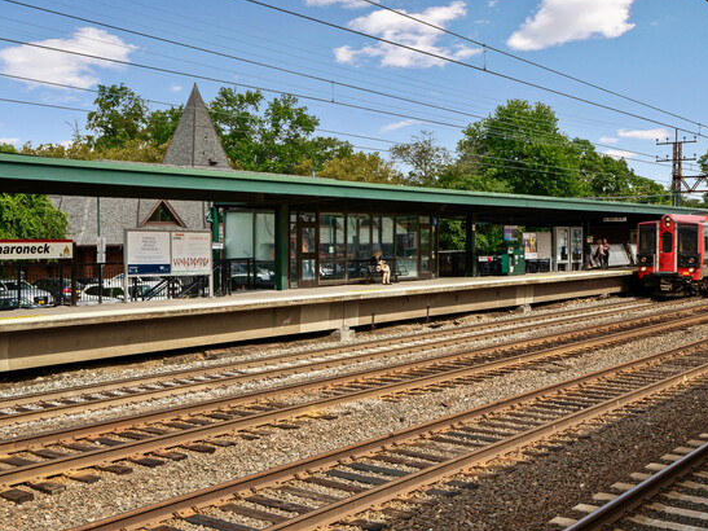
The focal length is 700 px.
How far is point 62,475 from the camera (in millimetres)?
6908

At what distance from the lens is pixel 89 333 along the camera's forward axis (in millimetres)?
13610

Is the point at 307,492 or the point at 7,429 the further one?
the point at 7,429

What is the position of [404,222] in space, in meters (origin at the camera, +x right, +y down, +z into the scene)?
(1.73, -1.49, 24.27)

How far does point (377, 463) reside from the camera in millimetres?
7331

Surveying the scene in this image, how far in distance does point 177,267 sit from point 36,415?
26.2 ft

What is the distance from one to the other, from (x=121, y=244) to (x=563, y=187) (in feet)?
150

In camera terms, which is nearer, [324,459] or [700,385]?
[324,459]

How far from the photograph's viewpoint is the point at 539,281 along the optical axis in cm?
2523

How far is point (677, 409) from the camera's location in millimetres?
9796

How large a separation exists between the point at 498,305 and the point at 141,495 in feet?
63.8

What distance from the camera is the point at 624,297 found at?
1252 inches

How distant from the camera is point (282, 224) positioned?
20.1m

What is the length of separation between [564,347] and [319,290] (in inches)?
274

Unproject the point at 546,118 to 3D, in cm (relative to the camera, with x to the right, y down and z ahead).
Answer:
(2152, -1642, 7934)

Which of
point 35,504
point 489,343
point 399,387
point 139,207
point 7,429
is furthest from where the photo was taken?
point 139,207

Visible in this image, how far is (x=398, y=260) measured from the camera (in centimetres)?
2422

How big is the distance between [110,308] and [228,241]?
7.20 metres

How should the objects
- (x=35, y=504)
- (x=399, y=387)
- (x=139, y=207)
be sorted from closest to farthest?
(x=35, y=504), (x=399, y=387), (x=139, y=207)

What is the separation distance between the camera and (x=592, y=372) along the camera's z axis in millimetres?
12359

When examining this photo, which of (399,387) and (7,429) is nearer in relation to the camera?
(7,429)

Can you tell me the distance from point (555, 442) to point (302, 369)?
584cm

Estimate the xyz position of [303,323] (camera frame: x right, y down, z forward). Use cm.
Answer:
(-127, 145, 1771)
